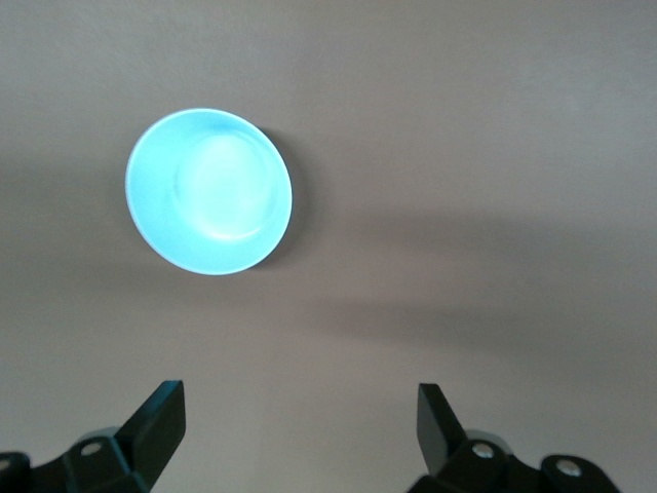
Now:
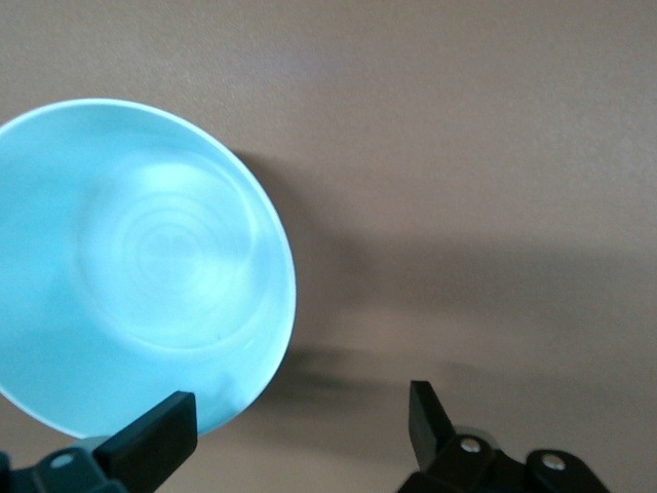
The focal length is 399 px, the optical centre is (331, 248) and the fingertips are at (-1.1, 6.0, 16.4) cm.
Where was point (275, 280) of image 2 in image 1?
[280, 203]
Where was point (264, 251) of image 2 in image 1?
[275, 188]
